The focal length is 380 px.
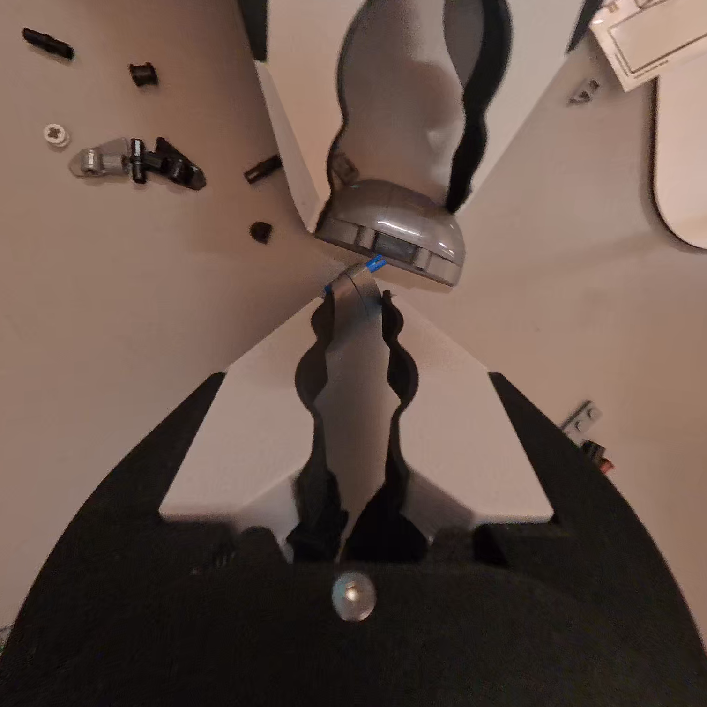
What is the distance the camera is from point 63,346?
5.93 inches

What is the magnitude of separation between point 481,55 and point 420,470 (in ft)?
0.415

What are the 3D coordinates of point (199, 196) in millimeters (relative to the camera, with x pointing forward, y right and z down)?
(154, -64, -66)

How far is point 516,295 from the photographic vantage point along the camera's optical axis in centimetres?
17.1

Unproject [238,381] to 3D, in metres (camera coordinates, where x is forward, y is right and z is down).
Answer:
(0.092, -0.028, 0.006)

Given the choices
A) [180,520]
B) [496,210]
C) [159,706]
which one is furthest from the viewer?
[496,210]

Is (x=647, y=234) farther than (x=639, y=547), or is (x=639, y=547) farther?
(x=647, y=234)

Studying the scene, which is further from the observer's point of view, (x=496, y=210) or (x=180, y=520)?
(x=496, y=210)

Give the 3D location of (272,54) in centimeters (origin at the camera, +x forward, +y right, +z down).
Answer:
(9.1, -2.0, -7.5)

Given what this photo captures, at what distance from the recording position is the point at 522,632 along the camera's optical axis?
0.048 metres

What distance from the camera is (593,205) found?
174 millimetres

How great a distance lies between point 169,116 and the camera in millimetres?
151

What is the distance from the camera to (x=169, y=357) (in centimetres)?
15.6

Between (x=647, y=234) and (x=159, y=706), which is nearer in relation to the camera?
(x=159, y=706)

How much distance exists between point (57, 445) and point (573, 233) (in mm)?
239

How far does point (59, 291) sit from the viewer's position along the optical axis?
0.491 ft

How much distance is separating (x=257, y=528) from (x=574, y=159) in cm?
20.1

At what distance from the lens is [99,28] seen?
0.146 meters

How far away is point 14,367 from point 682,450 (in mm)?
296

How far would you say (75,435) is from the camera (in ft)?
0.501

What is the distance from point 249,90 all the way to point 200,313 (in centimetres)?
9.6

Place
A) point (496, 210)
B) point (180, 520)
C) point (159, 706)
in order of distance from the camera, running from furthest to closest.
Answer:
1. point (496, 210)
2. point (180, 520)
3. point (159, 706)

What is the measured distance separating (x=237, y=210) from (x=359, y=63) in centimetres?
8.5
